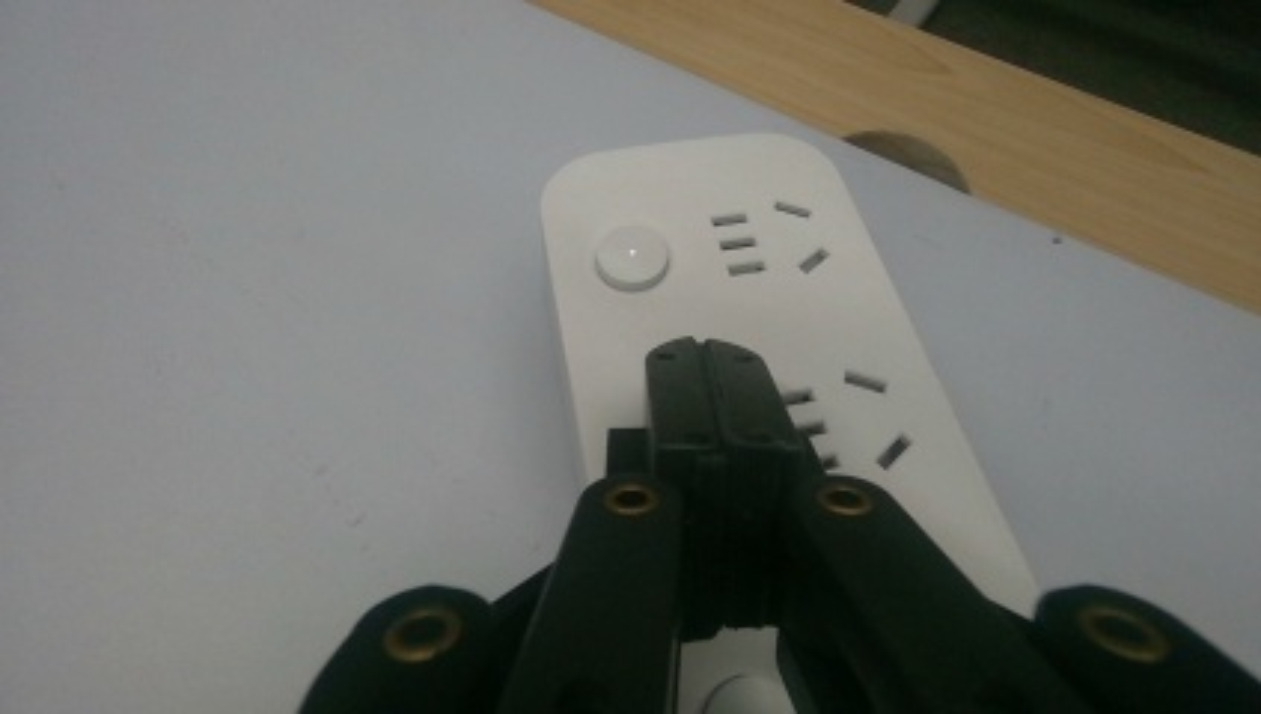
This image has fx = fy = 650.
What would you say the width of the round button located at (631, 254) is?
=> 0.014 m.
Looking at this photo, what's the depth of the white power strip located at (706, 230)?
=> 0.134 m.
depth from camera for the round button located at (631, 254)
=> 0.128 m.
